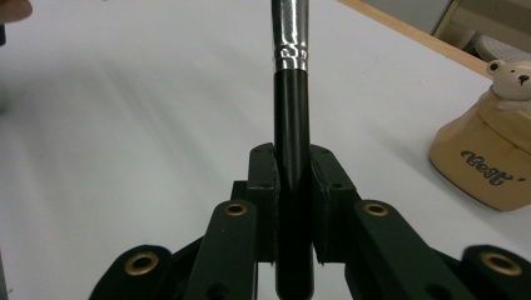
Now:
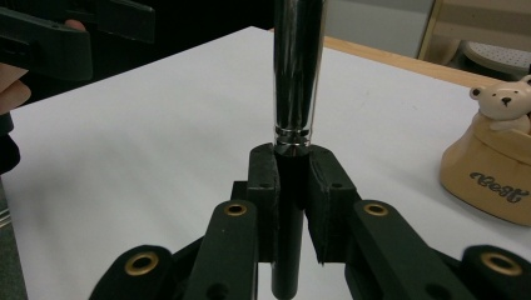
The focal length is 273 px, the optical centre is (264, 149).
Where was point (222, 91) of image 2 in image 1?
[225, 27]
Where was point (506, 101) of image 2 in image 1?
[523, 80]
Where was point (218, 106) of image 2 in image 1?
[219, 42]
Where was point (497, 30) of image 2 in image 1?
[515, 28]
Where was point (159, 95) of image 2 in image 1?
[156, 17]
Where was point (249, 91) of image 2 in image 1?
[254, 33]
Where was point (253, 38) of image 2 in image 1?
out of view
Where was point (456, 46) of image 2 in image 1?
[469, 38]
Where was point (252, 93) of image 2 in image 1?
[257, 35]
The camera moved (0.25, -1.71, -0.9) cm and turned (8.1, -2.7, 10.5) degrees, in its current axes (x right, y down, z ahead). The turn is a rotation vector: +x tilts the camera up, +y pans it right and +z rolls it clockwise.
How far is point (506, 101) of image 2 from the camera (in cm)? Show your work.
In image 1: (523, 80)
Lens distortion: small
With the camera's turn undone = (523, 80) rotated by (-8.1, 2.7, -10.5) degrees = (524, 70)
Disparity in y = 70 - 101 = -31 px
Pixels from centre = 70 - 149 = -79 px
Depth = (focal length · move down - pixels from centre · move ahead) / disparity = (273 · (-1.71) - (-79) · (-0.9)) / (-31) = (-466.83 - 71.1) / (-31) = -537.93 / (-31) = 17.4 cm
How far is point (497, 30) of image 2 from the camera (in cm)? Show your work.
In image 1: (515, 28)
Lens distortion: small
With the camera's turn undone = (515, 28) rotated by (-8.1, 2.7, -10.5) degrees = (500, 25)
Disparity in y = 25 - 30 = -5 px, too small to triangulate
Depth by eye ≈ 112.0 cm
